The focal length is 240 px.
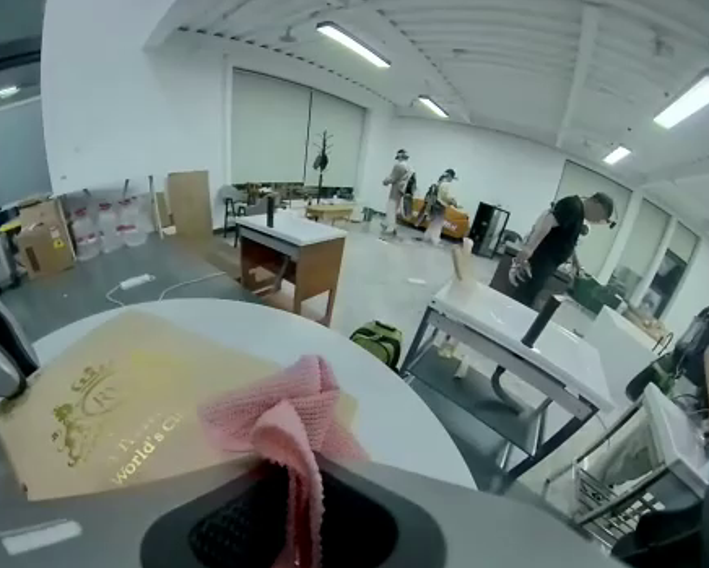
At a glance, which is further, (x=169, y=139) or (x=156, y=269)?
(x=169, y=139)

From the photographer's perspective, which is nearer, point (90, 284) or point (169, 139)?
point (90, 284)

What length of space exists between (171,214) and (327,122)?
11.909ft

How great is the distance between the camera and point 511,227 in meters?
5.26

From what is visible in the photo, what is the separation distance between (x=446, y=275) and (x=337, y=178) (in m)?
3.43

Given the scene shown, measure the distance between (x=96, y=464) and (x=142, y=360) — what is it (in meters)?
0.08

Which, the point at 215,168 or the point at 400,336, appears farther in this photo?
the point at 215,168

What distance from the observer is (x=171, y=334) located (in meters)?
0.15

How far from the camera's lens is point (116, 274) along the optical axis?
1524mm

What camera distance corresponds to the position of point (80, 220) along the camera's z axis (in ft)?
5.02

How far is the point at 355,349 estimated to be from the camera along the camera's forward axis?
25.7 centimetres

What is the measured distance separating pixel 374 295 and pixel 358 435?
8.052 feet

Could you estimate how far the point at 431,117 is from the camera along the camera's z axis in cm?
546.9

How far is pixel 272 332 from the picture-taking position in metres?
0.25

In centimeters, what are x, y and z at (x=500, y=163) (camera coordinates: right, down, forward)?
(315.7, -261.3, 498.5)

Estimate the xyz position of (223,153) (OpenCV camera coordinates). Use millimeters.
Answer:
(-1800, -1984, 3139)

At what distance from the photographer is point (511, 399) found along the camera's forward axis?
37.31 inches

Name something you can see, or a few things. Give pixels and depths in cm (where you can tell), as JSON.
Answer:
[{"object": "wooden desk", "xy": [293, 256], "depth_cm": 129.0}, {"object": "pink cloth", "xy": [277, 419]}]
